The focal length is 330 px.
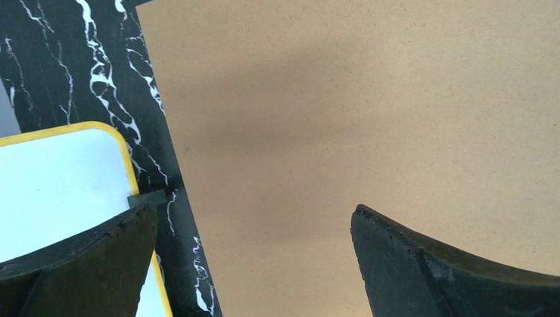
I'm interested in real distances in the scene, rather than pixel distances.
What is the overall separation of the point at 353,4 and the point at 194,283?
0.924ft

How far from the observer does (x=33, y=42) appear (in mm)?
286

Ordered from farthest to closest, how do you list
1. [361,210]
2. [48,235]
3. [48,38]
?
1. [48,38]
2. [48,235]
3. [361,210]

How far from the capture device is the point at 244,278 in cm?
30.2

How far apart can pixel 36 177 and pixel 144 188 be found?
0.083 metres

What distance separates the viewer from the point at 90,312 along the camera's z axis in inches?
3.37

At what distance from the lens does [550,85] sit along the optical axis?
0.719 ft

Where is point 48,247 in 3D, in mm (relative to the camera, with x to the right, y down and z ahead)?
(-66, 26, 88)

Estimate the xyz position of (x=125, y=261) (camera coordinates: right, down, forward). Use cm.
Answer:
(-5.4, 3.6, 10.9)

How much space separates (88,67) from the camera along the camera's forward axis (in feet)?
0.922

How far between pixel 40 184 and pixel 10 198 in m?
0.020

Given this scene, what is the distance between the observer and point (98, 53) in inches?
10.84

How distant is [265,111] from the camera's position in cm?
26.0

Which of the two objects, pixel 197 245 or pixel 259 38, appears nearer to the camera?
pixel 259 38

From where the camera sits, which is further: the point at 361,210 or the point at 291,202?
the point at 291,202

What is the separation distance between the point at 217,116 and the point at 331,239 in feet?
0.458

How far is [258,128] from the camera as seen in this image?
0.867ft

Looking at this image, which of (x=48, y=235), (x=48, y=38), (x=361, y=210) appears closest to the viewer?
(x=361, y=210)

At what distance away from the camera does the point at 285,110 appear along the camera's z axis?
257 mm

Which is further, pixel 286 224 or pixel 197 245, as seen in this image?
pixel 197 245

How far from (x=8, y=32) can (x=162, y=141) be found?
179 millimetres

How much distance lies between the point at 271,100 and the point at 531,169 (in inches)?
7.39

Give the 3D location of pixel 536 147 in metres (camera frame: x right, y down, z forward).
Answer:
(0.172, -0.007, 0.229)
